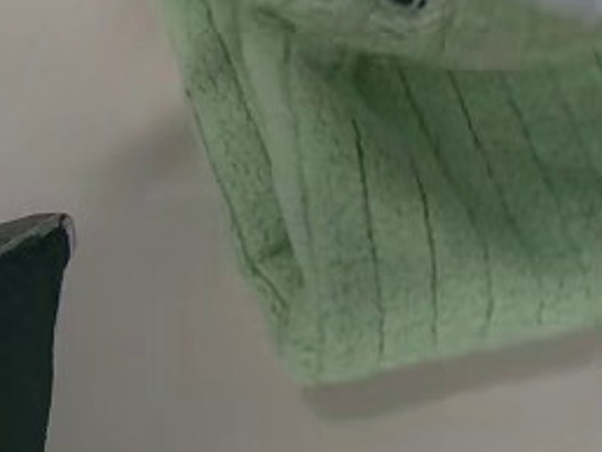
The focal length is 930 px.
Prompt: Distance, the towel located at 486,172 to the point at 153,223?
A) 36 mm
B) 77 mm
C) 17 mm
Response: B

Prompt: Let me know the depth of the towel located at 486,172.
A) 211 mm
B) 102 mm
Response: A

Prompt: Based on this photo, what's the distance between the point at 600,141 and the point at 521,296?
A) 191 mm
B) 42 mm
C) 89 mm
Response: B

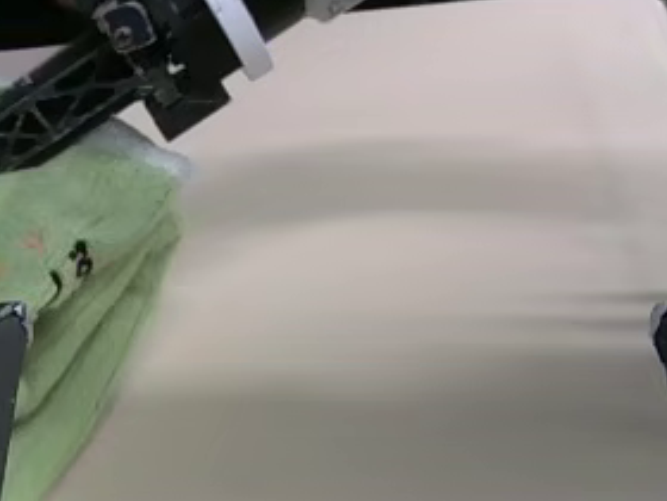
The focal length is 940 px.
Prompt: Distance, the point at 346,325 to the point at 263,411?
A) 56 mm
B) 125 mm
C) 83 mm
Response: A

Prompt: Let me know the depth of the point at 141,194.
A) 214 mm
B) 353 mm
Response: B

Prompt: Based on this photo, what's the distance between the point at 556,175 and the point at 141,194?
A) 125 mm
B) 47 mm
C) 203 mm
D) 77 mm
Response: C

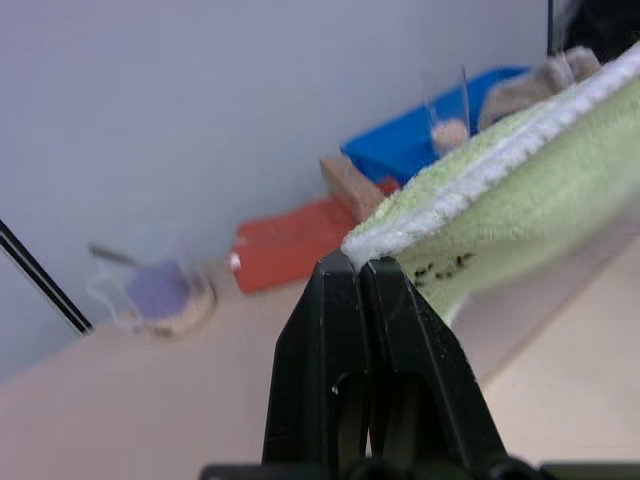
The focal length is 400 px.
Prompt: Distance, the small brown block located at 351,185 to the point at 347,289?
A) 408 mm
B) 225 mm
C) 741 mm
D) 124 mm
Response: A

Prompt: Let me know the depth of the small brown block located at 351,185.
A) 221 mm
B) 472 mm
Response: B

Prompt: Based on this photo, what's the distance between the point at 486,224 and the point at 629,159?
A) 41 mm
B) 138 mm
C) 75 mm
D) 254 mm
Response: C

